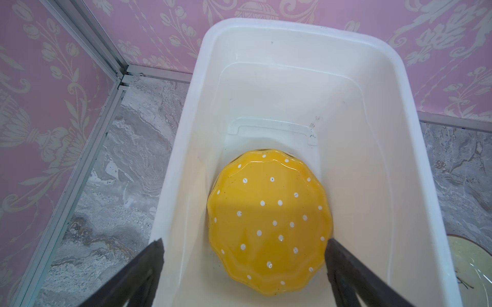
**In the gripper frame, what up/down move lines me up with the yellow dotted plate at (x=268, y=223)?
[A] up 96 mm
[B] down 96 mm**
B

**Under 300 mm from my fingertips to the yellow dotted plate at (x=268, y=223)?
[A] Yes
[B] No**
A

